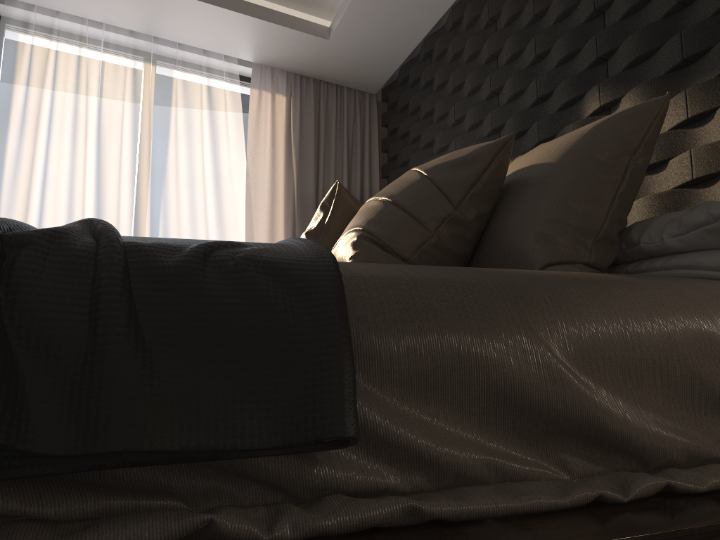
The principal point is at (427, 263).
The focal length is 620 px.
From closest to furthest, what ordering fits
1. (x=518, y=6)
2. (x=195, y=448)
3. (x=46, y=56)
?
(x=195, y=448)
(x=518, y=6)
(x=46, y=56)

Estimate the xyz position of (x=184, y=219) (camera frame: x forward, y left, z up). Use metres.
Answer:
(3.90, 1.54, 0.28)

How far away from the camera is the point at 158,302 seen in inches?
25.5

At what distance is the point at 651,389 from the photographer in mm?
913

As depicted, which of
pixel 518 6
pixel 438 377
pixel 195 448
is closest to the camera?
pixel 195 448

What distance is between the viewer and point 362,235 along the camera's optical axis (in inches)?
59.6

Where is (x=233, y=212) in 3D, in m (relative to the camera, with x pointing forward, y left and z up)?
(4.05, 1.27, 0.34)

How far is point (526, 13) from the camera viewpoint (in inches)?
113

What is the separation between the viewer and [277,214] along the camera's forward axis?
4.15m

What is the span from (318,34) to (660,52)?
8.11 feet

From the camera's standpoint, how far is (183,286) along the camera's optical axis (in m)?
0.67

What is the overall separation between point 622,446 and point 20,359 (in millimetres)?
716

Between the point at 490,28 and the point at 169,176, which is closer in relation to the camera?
the point at 490,28

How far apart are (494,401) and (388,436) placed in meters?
0.16

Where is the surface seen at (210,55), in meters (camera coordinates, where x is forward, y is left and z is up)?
(4.11, 1.44, 1.39)

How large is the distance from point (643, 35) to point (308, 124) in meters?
2.77

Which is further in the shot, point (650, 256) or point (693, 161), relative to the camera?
point (693, 161)

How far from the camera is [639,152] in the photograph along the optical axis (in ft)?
4.94

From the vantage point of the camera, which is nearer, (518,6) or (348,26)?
(518,6)

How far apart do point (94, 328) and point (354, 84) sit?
4.23m

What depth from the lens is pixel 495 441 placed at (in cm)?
81

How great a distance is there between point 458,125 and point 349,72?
1277mm

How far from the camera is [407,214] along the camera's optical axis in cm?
154
